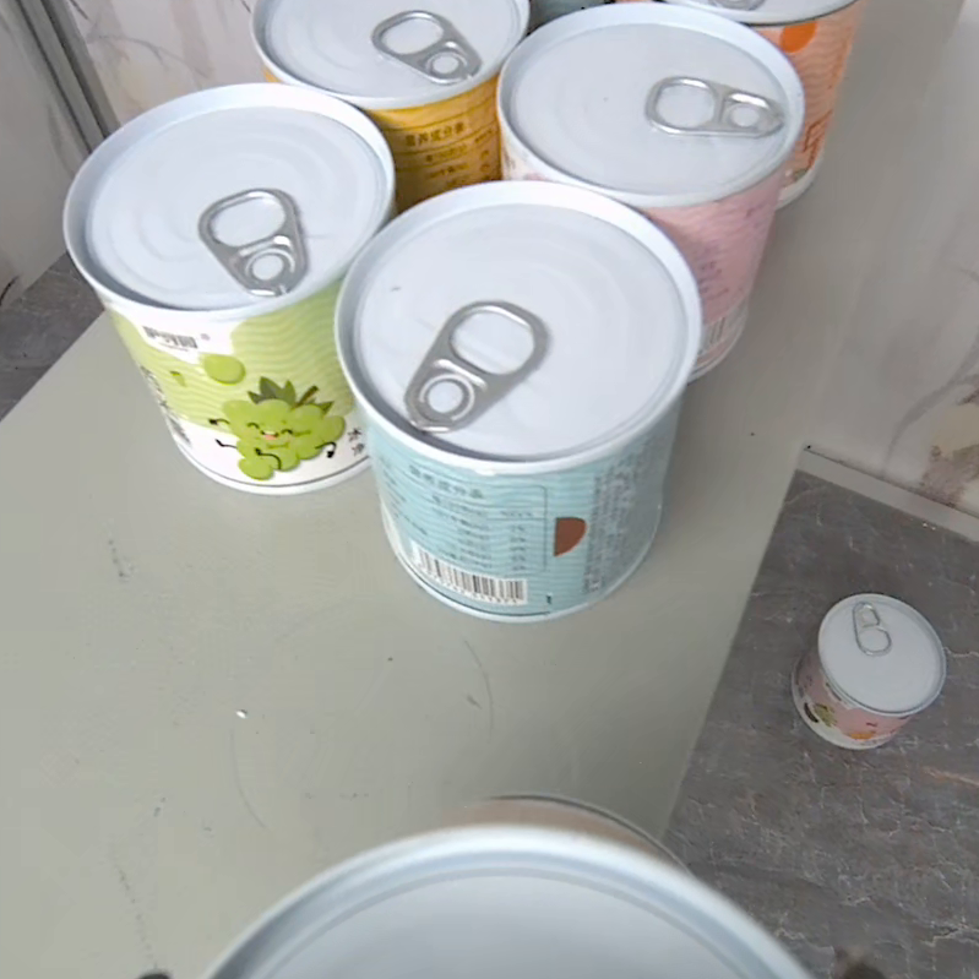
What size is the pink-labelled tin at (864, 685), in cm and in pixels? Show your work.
Real size ≈ 9.3 cm
Edge pixels: (833, 742), (909, 605)
Apparent size = √((909 − 833)² + (742 − 605)²) = 157 px
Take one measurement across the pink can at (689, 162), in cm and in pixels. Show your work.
Real size ≈ 8.0 cm
Edge pixels: (555, 21), (766, 243)
Apparent size = √((766 − 555)² + (243 − 21)²) = 306 px
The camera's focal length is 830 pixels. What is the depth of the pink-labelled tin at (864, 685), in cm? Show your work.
Distance = focal length × real size / apparent size = 830 × 9.3 / 157 = 49.2 cm
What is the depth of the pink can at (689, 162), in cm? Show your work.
Distance = focal length × real size / apparent size = 830 × 8.0 / 306 = 21.7 cm
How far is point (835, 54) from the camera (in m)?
0.23
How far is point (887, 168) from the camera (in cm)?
28.1
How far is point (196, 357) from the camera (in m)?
0.18
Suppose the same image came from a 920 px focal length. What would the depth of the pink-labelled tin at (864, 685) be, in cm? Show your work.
Distance = focal length × real size / apparent size = 920 × 9.3 / 157 = 54.5 cm
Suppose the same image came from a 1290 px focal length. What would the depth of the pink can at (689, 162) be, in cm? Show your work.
Distance = focal length × real size / apparent size = 1290 × 8.0 / 306 = 33.7 cm
